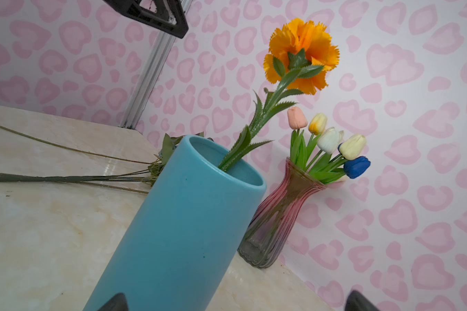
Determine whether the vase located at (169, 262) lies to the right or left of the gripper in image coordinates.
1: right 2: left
2

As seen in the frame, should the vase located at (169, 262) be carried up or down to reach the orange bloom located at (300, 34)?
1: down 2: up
2

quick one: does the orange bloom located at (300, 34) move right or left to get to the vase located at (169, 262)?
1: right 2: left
2

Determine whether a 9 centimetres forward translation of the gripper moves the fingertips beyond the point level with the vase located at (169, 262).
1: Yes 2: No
1

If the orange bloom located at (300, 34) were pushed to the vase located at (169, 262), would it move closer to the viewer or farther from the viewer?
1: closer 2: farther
1

